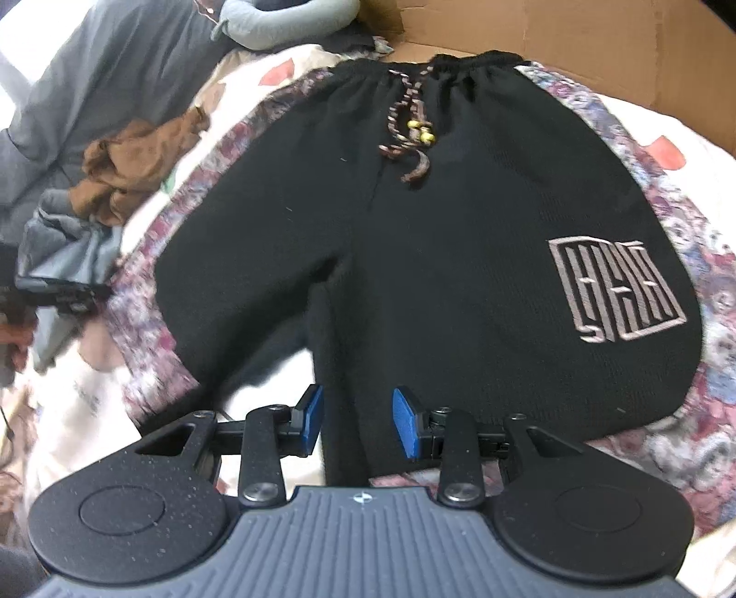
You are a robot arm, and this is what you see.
The camera is separated from the surface at (583,105) by 9.7 inches.
The z-distance from the camera to the surface at (538,196) is 9.0 inches.
From the camera's viewpoint, the closer of the surface at (567,139) and the surface at (464,93) is the surface at (567,139).
Of the surface at (214,138) and the surface at (148,239), the camera is farther from the surface at (214,138).
Seen from the camera, the surface at (146,159) lies at a depth of 17.2 inches.
Measured point to point, the surface at (583,105) and the surface at (538,196) are 6.0 inches apart.
